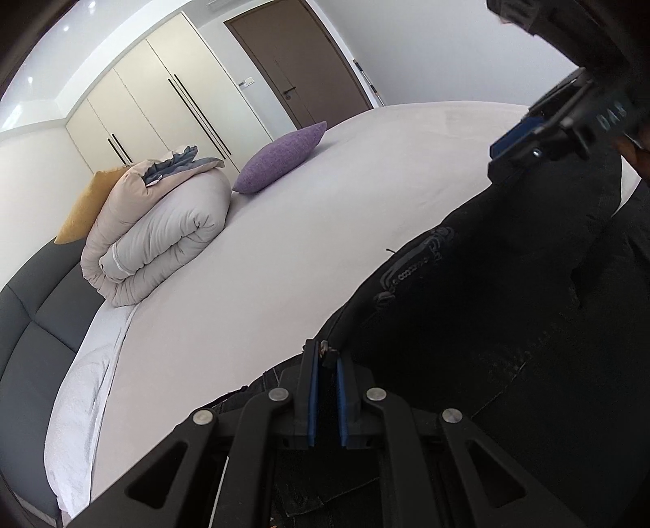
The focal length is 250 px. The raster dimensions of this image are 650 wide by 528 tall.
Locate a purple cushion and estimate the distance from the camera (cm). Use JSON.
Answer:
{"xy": [280, 156], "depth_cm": 80.7}

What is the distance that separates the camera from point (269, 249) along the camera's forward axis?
0.464m

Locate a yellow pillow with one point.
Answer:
(87, 202)

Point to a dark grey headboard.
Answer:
(29, 308)

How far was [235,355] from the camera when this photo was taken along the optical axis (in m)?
0.301

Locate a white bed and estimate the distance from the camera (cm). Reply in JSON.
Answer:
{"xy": [317, 227], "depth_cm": 42.9}

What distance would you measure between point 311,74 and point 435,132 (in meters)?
2.388

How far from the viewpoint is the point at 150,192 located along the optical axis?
1.983 ft

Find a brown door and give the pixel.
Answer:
[300, 61]

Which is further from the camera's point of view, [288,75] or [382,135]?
[288,75]

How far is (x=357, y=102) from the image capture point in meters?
2.286

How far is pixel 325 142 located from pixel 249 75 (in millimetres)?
1855

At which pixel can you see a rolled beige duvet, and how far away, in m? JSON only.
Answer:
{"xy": [162, 231], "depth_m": 0.652}

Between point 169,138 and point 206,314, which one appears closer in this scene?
point 206,314

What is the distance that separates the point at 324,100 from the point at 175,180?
89.11 inches

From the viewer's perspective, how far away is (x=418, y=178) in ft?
1.245

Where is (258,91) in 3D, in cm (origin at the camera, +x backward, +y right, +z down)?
(-194.5, -67.3, -189.7)

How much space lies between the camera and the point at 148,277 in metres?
0.739

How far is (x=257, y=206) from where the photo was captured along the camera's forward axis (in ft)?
2.392

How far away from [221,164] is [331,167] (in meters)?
0.706

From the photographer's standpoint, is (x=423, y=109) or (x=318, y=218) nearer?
(x=318, y=218)

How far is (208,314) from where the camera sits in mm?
417

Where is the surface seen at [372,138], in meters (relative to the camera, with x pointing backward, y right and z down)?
(-0.684, 0.144, -0.441)
